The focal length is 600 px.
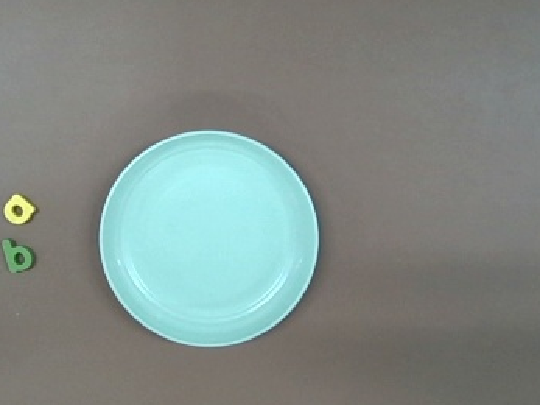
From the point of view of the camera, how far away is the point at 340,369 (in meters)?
0.590

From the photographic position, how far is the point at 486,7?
1.866 ft

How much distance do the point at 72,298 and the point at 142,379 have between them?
0.344 ft

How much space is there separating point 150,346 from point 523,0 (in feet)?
1.551

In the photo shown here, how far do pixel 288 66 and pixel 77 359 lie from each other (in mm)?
346

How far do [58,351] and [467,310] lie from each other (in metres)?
0.398

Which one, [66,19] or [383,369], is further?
[383,369]

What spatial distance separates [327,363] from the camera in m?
0.589

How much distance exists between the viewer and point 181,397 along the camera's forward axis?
582mm

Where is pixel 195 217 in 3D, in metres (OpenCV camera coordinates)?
(-0.071, 0.014, 0.560)

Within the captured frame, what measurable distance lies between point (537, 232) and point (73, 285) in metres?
0.444

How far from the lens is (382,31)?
564 millimetres

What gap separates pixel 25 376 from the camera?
1.866ft

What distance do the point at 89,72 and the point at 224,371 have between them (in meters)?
0.313

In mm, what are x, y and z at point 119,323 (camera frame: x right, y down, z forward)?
(-147, 117, 571)

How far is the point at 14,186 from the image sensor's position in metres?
0.551

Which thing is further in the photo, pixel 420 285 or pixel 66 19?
pixel 420 285

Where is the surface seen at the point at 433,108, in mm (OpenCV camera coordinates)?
(149, -87, 574)

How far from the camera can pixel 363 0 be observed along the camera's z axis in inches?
22.04

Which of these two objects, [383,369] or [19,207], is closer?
[19,207]

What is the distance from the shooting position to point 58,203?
1.823ft
